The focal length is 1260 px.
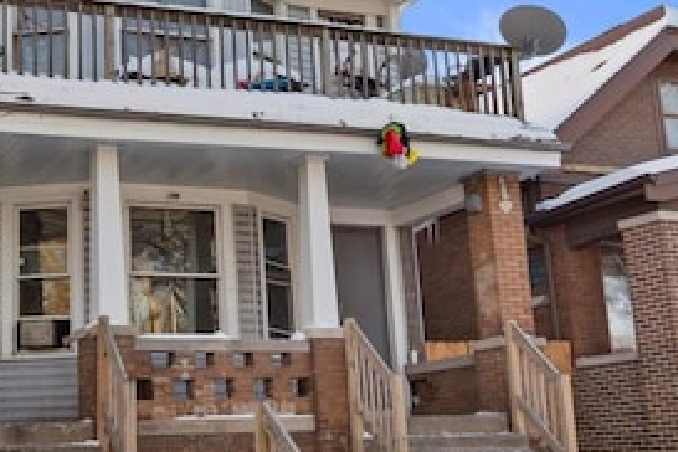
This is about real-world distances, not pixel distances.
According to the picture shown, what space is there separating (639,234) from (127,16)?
21.4 feet

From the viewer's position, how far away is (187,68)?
13.6m

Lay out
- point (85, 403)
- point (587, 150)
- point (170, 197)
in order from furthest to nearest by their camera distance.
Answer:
point (587, 150)
point (170, 197)
point (85, 403)

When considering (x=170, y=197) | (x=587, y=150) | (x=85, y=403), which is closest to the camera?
(x=85, y=403)

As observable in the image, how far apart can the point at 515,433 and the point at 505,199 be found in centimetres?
292

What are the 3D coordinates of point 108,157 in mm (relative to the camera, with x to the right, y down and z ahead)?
(-2327, -687, 12557)

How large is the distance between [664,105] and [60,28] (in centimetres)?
993

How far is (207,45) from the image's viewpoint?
13772mm

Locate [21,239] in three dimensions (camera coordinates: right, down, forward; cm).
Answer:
(-361, 16, 1405)

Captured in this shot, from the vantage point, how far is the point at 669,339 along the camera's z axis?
14784mm

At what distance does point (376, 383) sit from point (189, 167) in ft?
10.6

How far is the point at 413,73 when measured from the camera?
1506cm

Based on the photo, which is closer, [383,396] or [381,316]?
[383,396]

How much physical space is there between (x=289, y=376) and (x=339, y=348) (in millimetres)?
602

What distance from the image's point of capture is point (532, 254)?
17951 mm

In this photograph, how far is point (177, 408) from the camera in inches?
494

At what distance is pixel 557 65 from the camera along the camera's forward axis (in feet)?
71.3

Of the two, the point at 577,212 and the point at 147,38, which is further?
the point at 577,212

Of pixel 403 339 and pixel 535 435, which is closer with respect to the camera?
pixel 535 435

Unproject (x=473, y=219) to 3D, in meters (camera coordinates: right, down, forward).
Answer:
(1.56, -0.08, 15.14)

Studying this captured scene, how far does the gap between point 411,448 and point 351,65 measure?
4543mm

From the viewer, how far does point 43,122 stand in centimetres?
1205

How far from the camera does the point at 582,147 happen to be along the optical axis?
1824 centimetres
